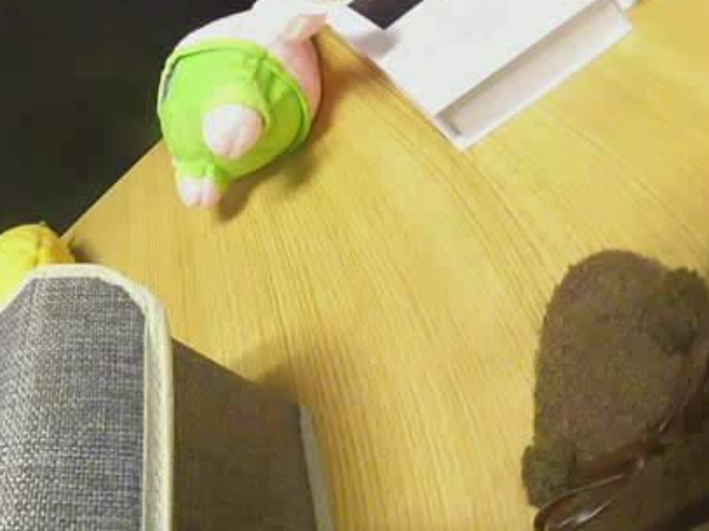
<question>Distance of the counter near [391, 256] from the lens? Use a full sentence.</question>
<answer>From the viewpoint of this photo, the counter near [391, 256] is 33.5 cm away.</answer>
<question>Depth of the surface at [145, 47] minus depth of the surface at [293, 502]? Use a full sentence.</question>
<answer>Along the optical axis, the surface at [145, 47] is offset behind the surface at [293, 502] by 41.6 cm.</answer>
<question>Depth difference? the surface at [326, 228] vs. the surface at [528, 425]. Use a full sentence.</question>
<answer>How much farther the surface at [326, 228] is than the surface at [528, 425] from the camera: 15.5 cm.</answer>
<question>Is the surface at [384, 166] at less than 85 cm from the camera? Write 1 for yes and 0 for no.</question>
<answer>1</answer>
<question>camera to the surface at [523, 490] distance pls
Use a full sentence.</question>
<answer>From the lens, the surface at [523, 490] is about 21.2 cm away.</answer>
